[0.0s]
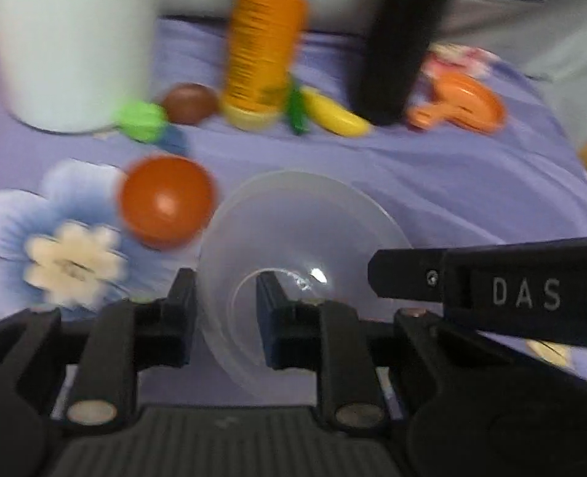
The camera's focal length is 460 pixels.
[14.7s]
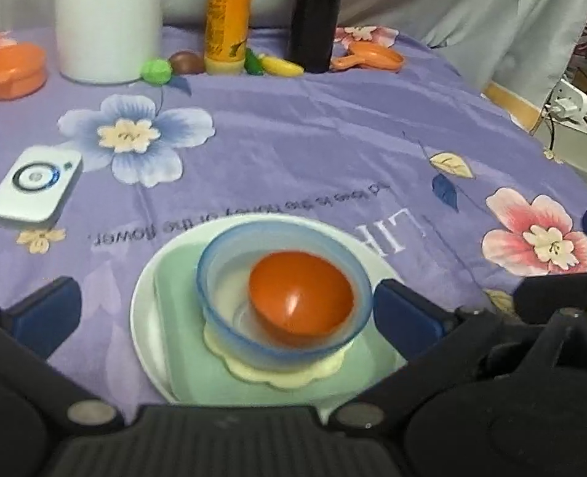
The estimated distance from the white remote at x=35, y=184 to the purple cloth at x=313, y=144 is 0.28 metres.
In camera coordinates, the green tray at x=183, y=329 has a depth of 0.28 metres.
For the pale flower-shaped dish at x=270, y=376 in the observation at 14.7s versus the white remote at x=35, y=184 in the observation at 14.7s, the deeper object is the white remote.
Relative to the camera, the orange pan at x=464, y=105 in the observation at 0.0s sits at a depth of 0.48 metres.
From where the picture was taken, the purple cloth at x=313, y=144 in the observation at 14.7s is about 0.48 metres away.
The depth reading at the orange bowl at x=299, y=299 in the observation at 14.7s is 0.29 metres.
